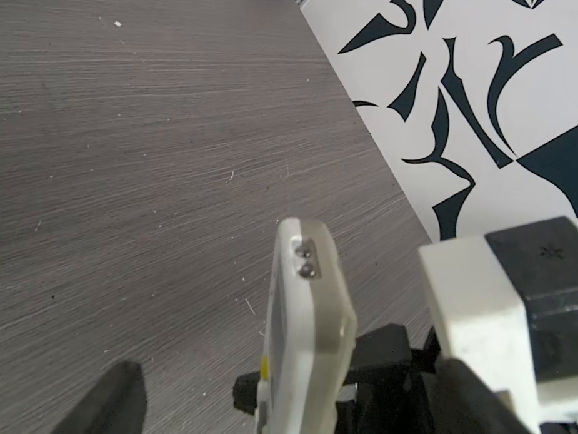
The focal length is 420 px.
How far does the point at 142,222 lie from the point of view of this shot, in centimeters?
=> Depth: 38.8 centimeters.
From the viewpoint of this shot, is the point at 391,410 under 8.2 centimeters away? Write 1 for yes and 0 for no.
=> 0
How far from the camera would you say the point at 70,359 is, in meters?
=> Around 0.315 meters.
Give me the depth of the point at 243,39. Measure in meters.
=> Close to 0.601 meters.
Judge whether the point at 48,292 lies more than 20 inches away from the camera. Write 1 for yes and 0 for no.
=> 0
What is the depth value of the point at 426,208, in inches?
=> I'd estimate 29.7 inches.
